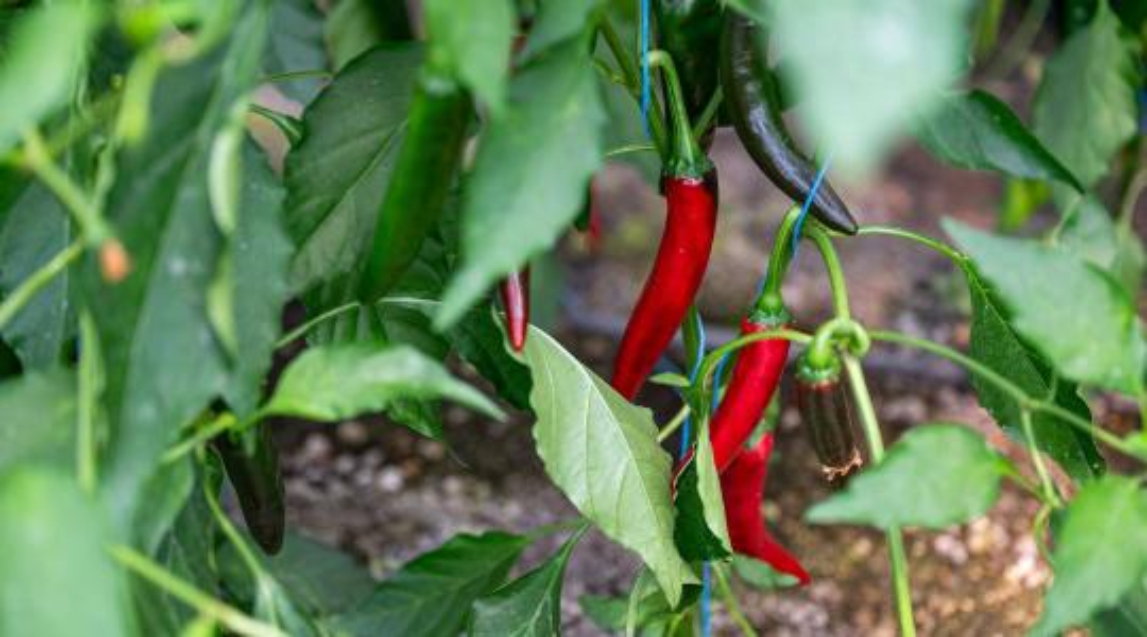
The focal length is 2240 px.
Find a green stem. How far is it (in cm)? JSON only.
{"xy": [88, 400], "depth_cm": 68.5}
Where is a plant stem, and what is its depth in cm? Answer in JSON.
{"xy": [1009, 389], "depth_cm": 73.6}
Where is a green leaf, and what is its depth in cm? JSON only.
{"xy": [527, 173], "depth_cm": 66.0}
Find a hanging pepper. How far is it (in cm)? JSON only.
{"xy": [672, 253], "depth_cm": 92.6}
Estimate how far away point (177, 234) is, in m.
0.68
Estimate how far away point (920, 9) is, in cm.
58.1
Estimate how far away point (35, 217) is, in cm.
80.5
